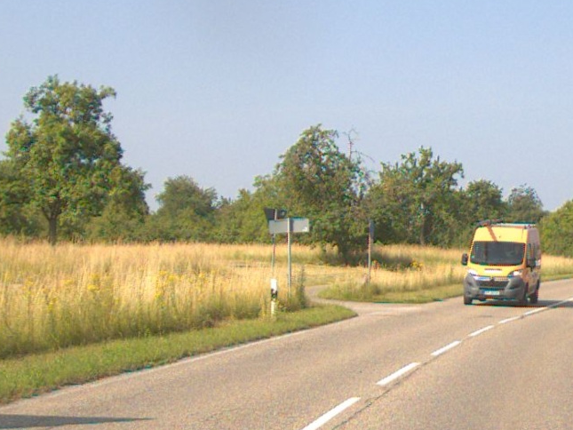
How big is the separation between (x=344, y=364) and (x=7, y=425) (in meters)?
8.63

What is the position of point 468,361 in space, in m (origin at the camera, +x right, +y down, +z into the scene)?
(2.89, 2.22, 22.70)

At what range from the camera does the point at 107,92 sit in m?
69.6

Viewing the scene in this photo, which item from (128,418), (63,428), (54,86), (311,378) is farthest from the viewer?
(54,86)

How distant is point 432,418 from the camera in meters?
14.4

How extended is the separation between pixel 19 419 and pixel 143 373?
5.71 m

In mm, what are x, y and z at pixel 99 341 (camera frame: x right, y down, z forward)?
(-3033, 1987, 24143)

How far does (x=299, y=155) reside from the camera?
7954 centimetres

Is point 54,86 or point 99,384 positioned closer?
point 99,384

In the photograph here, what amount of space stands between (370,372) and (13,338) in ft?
17.1

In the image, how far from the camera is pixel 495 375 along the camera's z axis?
2006cm

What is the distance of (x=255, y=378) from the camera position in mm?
19059

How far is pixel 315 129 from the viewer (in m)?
80.0

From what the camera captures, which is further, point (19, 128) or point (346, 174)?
point (346, 174)

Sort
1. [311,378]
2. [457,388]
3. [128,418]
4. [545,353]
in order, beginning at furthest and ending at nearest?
[545,353] > [311,378] > [457,388] > [128,418]

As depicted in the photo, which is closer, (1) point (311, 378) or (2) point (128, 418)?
(2) point (128, 418)

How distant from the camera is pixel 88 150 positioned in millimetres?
66979

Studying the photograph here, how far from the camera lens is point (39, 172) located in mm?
66212

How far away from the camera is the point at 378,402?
16.0 meters

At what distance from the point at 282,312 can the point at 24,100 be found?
38939 millimetres

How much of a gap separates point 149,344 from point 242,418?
857 centimetres

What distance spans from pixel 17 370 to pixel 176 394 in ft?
6.64

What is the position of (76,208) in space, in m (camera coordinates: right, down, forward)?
(-9.15, -0.26, 65.37)
